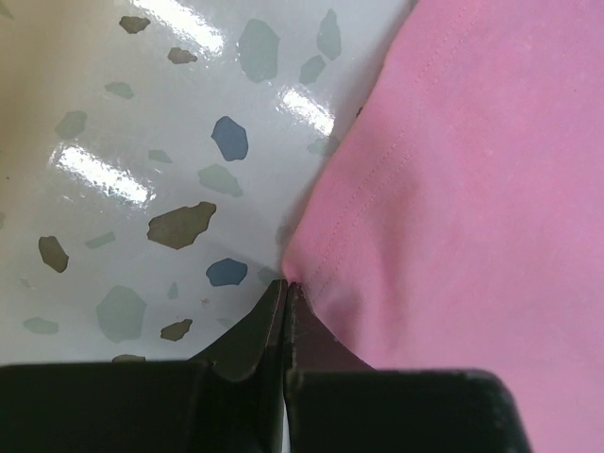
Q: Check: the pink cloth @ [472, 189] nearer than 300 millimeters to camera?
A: yes
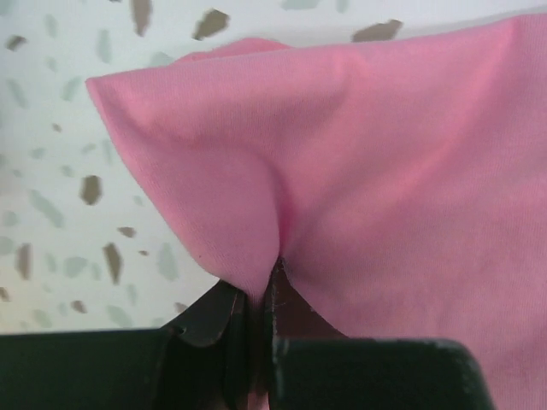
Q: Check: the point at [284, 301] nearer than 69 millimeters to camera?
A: no
